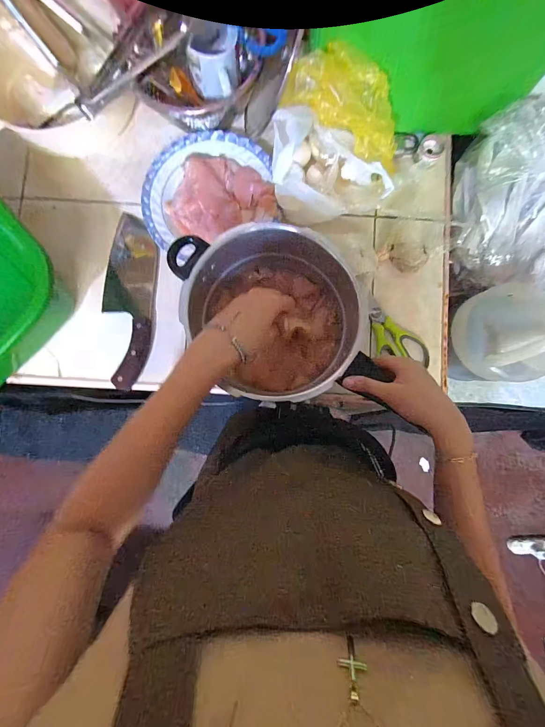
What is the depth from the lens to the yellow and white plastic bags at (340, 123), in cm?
43.9
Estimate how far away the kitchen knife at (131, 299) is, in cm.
51.1
